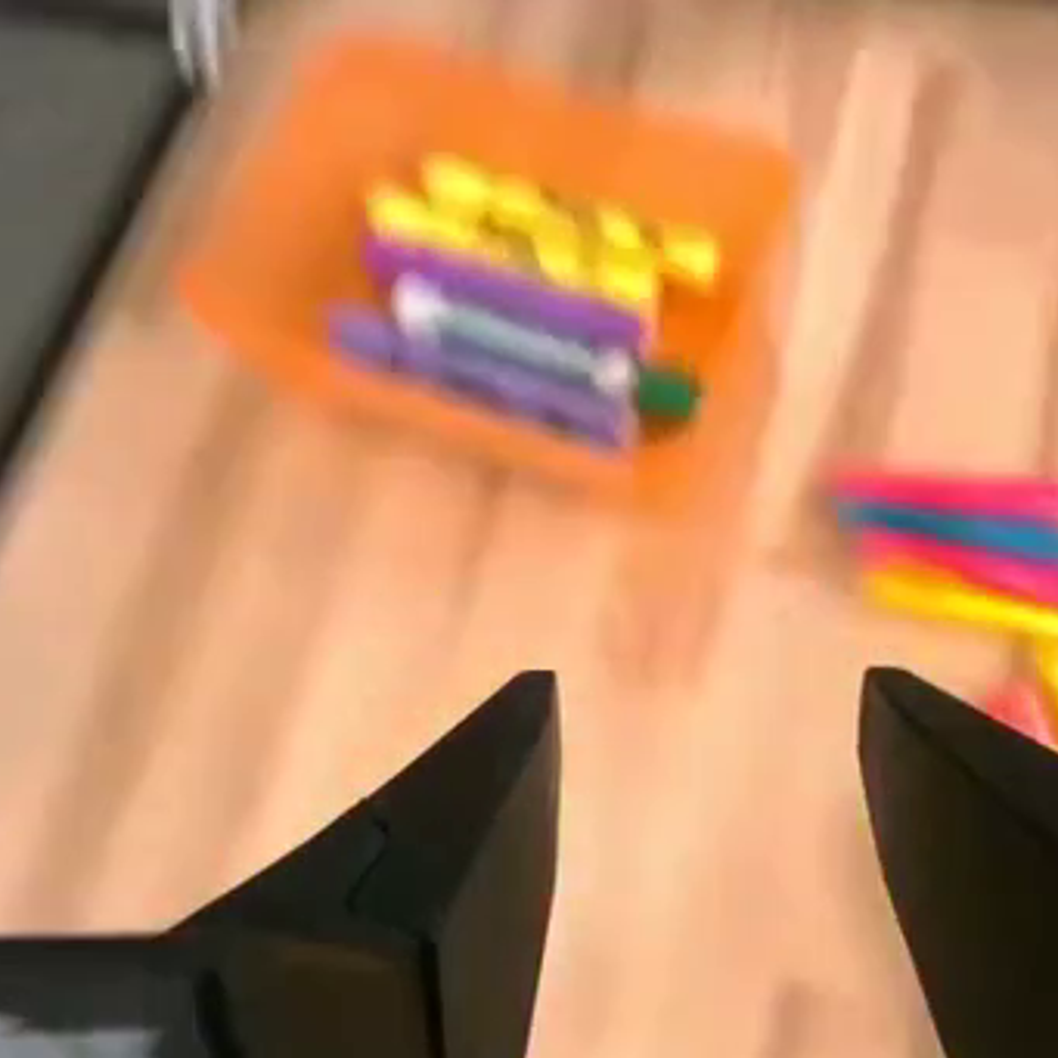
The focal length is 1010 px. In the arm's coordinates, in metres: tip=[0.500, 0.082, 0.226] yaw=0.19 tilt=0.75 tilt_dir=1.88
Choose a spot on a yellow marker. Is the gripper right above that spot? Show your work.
Yellow marker: pixel (919, 591)
Going straight down, the gripper lands at: (739, 875)
Gap right in the image ≈ 0.063 m
Gap up in the image ≈ 0.091 m
Image right, in the arm's axes = (cos(yaw), sin(yaw)) = (cos(0.19), sin(0.19)) = (0.982, 0.189)
Image up, in the arm's axes = (-sin(yaw), cos(yaw)) = (-0.189, 0.982)
Move = gap right × image right + gap up × image up = 0.063 × (0.982, 0.189) + 0.091 × (-0.189, 0.982) = (0.045, 0.101) m
Goal = tip + move = (0.500, 0.082) + (0.045, 0.101) = (0.545, 0.183) m
Length of the move = √(0.045² + 0.101²) = 0.111 m
Lined up (within 0.02 m)? 0.111 ≥ 0.02, so no
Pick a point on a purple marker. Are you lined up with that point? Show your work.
Purple marker: pixel (572, 314)
Going straight down, the gripper lands at: (739, 875)
Gap right in the image ≈ -0.055 m
Gap up in the image ≈ 0.196 m
Image right, in the arm's axes = (cos(yaw), sin(yaw)) = (cos(0.19), sin(0.19)) = (0.982, 0.189)
Image up, in the arm's axes = (-sin(yaw), cos(yaw)) = (-0.189, 0.982)
Move = gap right × image right + gap up × image up = -0.055 × (0.982, 0.189) + 0.196 × (-0.189, 0.982) = (-0.091, 0.182) m
Goal = tip + move = (0.500, 0.082) + (-0.091, 0.182) = (0.409, 0.264) m
Length of the move = √((-0.091)² + 0.182²) = 0.203 m
Lined up (within 0.02 m)? 0.203 ≥ 0.02, so no
